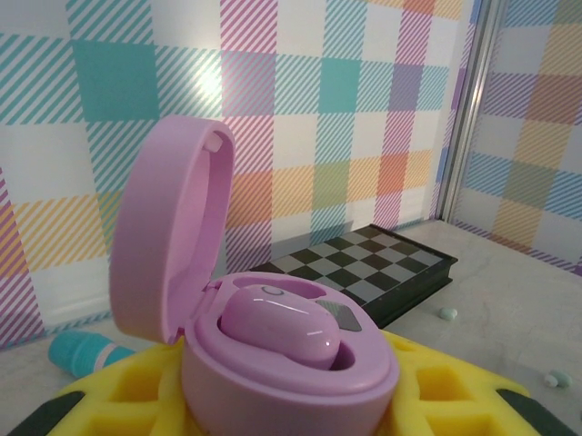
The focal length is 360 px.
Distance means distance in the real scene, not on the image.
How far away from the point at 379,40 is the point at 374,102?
10.5 cm

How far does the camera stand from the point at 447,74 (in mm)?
763

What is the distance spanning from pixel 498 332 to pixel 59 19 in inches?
25.84

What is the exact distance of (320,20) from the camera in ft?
1.787

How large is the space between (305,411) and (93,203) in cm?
47.3

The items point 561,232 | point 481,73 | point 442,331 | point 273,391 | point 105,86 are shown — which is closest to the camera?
point 273,391

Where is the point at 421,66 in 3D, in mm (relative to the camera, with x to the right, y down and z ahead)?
(271, -305, 709)

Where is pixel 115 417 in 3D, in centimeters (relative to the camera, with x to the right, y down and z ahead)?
(-2.6, 3.0, 5.4)

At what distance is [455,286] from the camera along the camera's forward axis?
0.590 metres

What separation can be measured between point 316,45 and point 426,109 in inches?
13.08

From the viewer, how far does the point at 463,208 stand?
0.889 metres

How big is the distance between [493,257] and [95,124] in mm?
712

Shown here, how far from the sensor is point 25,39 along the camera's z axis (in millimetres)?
364

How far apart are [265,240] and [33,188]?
344 millimetres

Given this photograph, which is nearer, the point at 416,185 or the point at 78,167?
the point at 78,167

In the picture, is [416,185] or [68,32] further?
[416,185]

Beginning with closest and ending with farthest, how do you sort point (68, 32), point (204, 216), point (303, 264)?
point (204, 216)
point (68, 32)
point (303, 264)

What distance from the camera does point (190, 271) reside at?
0.305 ft

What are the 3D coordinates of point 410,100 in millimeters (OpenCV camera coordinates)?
(255, -243, 725)

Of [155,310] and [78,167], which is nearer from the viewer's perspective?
[155,310]

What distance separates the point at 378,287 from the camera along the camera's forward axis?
0.502 meters

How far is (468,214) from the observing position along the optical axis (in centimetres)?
88.1

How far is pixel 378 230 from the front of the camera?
0.686m
